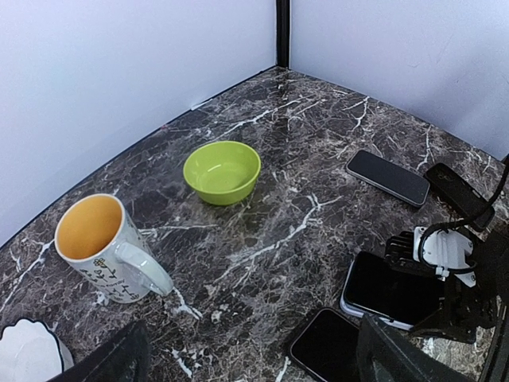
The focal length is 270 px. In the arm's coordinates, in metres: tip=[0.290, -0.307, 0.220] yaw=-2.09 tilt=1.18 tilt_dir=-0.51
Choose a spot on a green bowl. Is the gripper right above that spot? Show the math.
Green bowl: pixel (221, 170)
Spot straight below the gripper: (259, 378)
Offset right in the image ≈ -0.054 m
Offset up in the image ≈ 0.303 m
Image right, in the arm's axes = (cos(yaw), sin(yaw)) = (cos(-2.09), sin(-2.09)) = (-0.496, -0.868)
Image up, in the arm's axes = (-sin(yaw), cos(yaw)) = (0.868, -0.496)
Move = offset right × image right + offset up × image up = -0.054 × (-0.496, -0.868) + 0.303 × (0.868, -0.496) = (0.290, -0.103) m
New position = tip + move = (0.290, -0.307) + (0.290, -0.103) = (0.580, -0.410) m
Distance to move = √(0.290² + (-0.103)²) = 0.308 m
Lined up (within 0.02 m)? 0.308 ≥ 0.02, so no
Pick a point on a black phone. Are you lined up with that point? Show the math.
Black phone: pixel (402, 298)
Spot straight below the gripper: (259, 378)
Offset right in the image ≈ 0.175 m
Offset up in the image ≈ 0.072 m
Image right, in the arm's axes = (cos(yaw), sin(yaw)) = (cos(-2.09), sin(-2.09)) = (-0.496, -0.868)
Image up, in the arm's axes = (-sin(yaw), cos(yaw)) = (0.868, -0.496)
Move = offset right × image right + offset up × image up = 0.175 × (-0.496, -0.868) + 0.072 × (0.868, -0.496) = (-0.024, -0.188) m
New position = tip + move = (0.290, -0.307) + (-0.024, -0.188) = (0.266, -0.495) m
Distance to move = √((-0.024)² + (-0.188)²) = 0.190 m
Lined up (within 0.02 m)? 0.190 ≥ 0.02, so no
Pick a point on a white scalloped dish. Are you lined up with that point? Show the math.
White scalloped dish: pixel (52, 358)
Spot straight below the gripper: (259, 378)
Offset right in the image ≈ -0.262 m
Offset up in the image ≈ -0.013 m (measured in the arm's xy plane; from this camera angle, the point appears above the landing spot)
Image right, in the arm's axes = (cos(yaw), sin(yaw)) = (cos(-2.09), sin(-2.09)) = (-0.496, -0.868)
Image up, in the arm's axes = (-sin(yaw), cos(yaw)) = (0.868, -0.496)
Move = offset right × image right + offset up × image up = -0.262 × (-0.496, -0.868) + (-0.013) × (0.868, -0.496) = (0.119, 0.234) m
New position = tip + move = (0.290, -0.307) + (0.119, 0.234) = (0.409, -0.073) m
Distance to move = √(0.119² + 0.234²) = 0.263 m
Lined up (within 0.02 m)? 0.263 ≥ 0.02, so no
